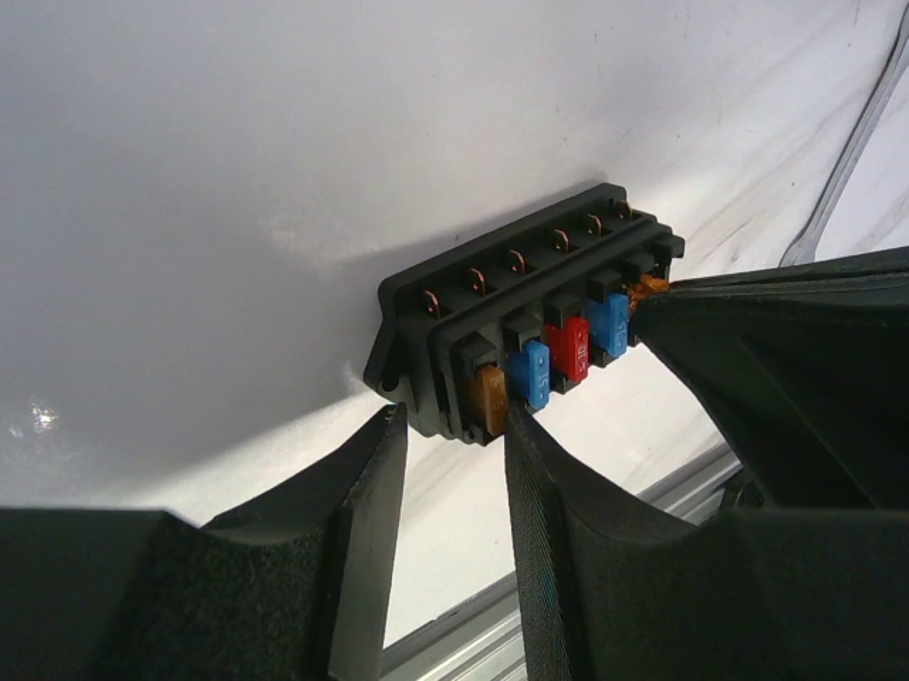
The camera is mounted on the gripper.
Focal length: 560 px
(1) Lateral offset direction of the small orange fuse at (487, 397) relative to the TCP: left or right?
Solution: right
